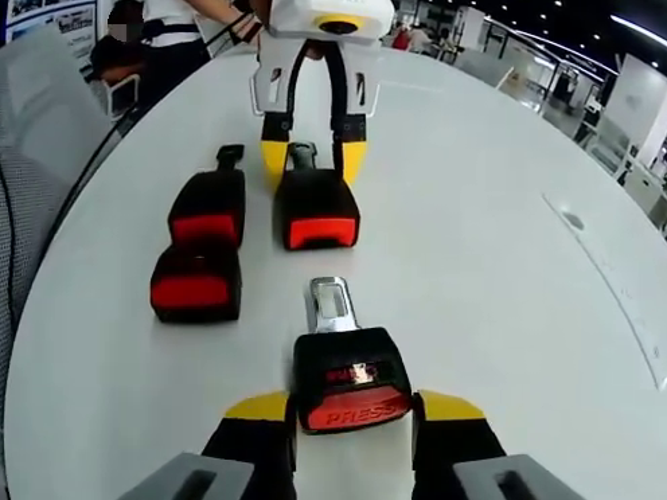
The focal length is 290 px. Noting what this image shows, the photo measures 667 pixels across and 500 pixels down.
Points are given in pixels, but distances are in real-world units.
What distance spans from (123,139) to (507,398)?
54.7 cm

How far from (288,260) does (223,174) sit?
8.6cm

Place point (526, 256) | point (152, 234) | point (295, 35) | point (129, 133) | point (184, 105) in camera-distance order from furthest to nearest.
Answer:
point (184, 105)
point (129, 133)
point (526, 256)
point (152, 234)
point (295, 35)

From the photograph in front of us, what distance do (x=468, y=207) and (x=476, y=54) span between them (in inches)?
59.55

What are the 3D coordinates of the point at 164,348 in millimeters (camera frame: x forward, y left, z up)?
(137, 98, -55)

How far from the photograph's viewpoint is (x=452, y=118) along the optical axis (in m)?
0.482

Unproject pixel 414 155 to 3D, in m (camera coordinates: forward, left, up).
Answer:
(0.339, -0.102, 0.122)

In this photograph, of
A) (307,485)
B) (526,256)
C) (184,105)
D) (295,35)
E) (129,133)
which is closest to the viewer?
(307,485)

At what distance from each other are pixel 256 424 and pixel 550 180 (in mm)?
537

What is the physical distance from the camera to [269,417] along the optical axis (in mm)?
81

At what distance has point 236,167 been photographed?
27.3 centimetres

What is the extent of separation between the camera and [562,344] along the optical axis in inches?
6.55

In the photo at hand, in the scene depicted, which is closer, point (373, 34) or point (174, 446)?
point (174, 446)

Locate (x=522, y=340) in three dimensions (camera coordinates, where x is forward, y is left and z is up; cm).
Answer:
(16.7, -13.8, -6.4)

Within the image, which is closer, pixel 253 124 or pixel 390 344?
pixel 390 344

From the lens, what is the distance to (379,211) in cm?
24.6

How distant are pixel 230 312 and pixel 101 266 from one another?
131 mm

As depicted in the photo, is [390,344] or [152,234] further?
[152,234]

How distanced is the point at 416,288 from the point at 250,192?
0.161 metres

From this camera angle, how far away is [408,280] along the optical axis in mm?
194

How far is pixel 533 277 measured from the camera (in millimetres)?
216

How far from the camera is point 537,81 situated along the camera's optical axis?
351.6cm

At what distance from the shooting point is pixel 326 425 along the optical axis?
10.7cm
